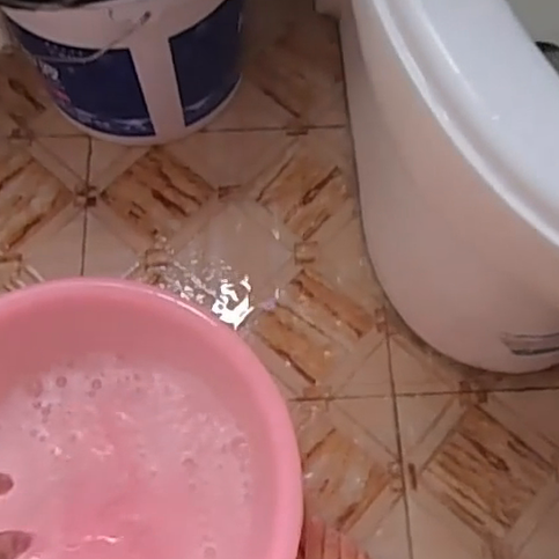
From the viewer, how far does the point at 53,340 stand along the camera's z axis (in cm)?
65.7

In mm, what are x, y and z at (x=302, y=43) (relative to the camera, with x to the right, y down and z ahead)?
(26, -268, 817)

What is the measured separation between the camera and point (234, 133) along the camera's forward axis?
2.580 ft

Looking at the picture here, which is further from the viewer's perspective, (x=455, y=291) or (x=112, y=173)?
(x=112, y=173)

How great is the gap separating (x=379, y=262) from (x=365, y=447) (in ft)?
0.58

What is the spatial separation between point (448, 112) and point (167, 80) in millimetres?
396

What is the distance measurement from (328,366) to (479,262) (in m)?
0.18

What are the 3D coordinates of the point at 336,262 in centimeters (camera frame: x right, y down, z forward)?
(5.7, -1.8, 73.3)

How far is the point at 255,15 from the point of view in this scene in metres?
0.84

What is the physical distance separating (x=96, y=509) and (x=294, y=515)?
0.626ft

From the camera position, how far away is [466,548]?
0.64 m

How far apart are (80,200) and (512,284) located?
43.8cm

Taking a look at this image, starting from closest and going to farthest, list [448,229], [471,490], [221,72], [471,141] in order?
[471,141] < [448,229] < [471,490] < [221,72]

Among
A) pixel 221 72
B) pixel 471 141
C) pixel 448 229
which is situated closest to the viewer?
pixel 471 141

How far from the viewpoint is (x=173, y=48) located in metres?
0.65

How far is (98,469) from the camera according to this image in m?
0.64

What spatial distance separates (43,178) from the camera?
2.500 ft

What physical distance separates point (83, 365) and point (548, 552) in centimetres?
44.4

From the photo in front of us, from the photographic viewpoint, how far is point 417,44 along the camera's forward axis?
0.35 metres

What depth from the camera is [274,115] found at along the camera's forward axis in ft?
2.60

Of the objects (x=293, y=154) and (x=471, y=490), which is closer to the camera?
(x=471, y=490)

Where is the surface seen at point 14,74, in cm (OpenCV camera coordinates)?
(-29.0, -22.5, 79.4)

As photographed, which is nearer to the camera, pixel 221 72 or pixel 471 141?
pixel 471 141
